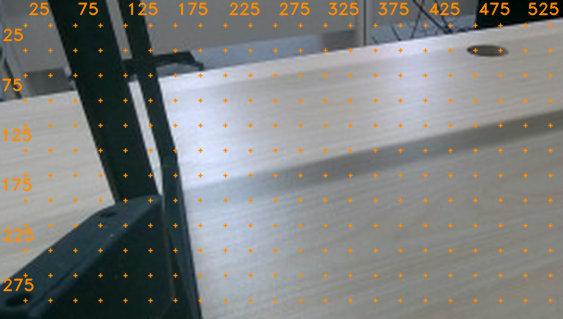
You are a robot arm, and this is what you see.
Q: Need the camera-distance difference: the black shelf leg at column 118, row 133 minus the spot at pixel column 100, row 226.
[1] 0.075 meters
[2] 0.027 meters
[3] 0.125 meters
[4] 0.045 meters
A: [4]
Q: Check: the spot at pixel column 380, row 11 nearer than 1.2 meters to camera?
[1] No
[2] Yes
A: [1]
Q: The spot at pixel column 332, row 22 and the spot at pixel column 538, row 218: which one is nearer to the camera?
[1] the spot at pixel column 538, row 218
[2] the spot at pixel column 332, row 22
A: [1]
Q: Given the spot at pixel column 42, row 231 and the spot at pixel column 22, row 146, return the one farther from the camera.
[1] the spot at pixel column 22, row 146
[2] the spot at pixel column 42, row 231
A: [1]
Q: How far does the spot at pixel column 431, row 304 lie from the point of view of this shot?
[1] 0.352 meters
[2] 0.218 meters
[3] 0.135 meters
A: [2]
